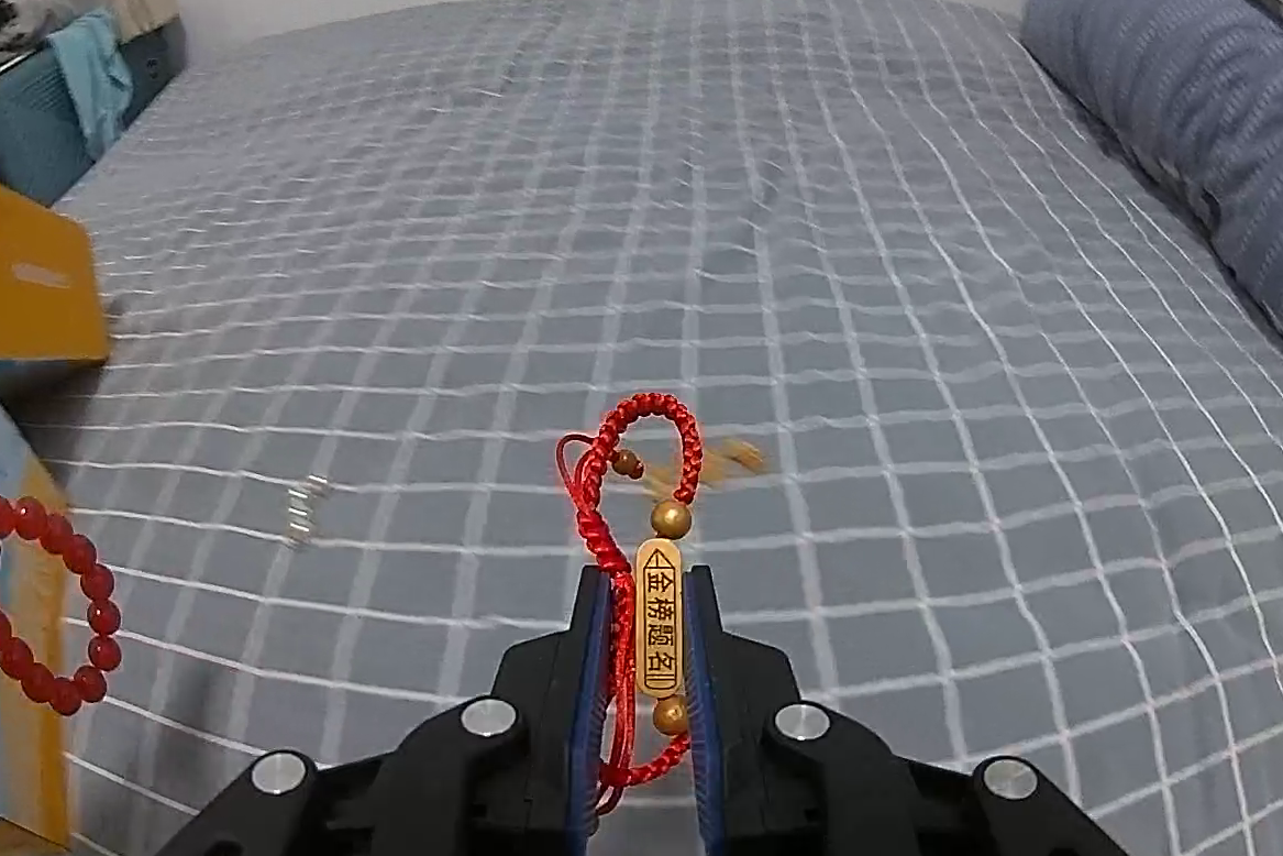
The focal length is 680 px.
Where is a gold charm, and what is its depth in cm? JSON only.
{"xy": [655, 562], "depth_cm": 12.3}
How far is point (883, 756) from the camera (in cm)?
7.1
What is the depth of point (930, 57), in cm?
75.7
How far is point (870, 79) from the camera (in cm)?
74.1
